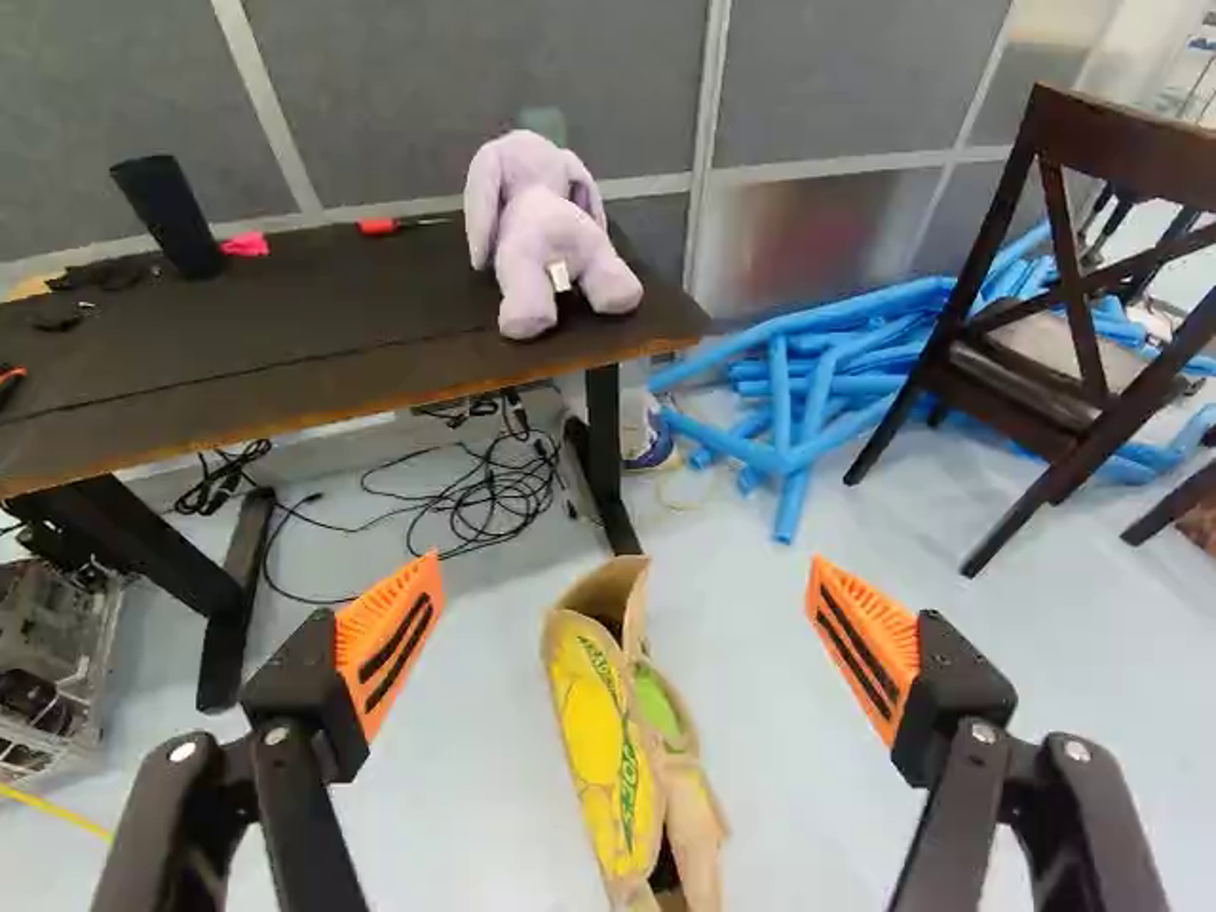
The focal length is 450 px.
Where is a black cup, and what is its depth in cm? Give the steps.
Pixel: (173, 211)
Endpoints: (146, 229), (197, 203)
Apparent size = √((197 − 146)² + (229 − 203)²) = 57 px
True size ≈ 8.2 cm
Depth = focal length × true size / apparent size = 450 × 8.2 / 57 = 64.7 cm
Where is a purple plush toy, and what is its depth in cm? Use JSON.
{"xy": [548, 240], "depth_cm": 56.7}
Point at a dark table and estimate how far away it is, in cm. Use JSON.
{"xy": [285, 367], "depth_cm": 57.1}
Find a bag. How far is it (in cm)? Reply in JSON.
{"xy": [601, 730], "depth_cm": 72.3}
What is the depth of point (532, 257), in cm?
57.5
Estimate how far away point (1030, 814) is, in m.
0.101
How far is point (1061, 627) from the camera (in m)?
1.005
